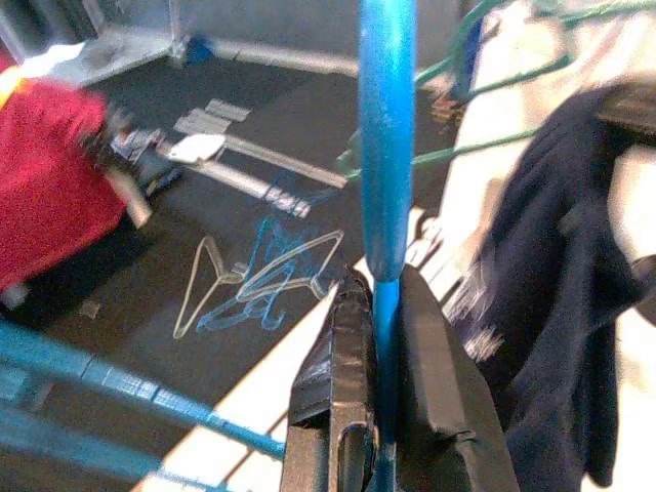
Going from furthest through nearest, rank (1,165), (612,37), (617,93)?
(1,165) > (612,37) > (617,93)

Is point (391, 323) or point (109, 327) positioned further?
point (109, 327)

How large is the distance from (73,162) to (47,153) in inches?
2.40

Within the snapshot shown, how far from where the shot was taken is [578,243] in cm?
22.0

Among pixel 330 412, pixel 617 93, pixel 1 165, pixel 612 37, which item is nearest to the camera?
pixel 330 412

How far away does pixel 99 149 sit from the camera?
108.2cm

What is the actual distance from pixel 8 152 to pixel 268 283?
29.27 inches

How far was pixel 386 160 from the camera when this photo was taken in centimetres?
7.2

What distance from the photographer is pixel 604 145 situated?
0.724 feet

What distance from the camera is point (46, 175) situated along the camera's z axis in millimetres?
1067

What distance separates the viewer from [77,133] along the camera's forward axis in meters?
1.085

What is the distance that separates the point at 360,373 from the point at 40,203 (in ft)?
4.124

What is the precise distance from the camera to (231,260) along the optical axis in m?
1.307

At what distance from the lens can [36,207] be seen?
3.477 ft

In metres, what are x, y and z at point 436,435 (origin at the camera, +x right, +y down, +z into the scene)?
(0.015, 0.027, 0.060)

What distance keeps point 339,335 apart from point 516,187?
23.1 centimetres

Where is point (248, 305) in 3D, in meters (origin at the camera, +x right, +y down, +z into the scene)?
(-0.232, 0.168, 1.164)

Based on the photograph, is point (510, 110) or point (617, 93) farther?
point (510, 110)

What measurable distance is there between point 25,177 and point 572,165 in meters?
1.223

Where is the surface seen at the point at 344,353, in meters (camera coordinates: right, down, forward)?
(0.002, 0.018, 0.072)

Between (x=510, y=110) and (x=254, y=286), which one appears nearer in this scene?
(x=510, y=110)

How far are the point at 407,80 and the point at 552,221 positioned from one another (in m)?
0.205

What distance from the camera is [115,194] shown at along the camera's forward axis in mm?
1192
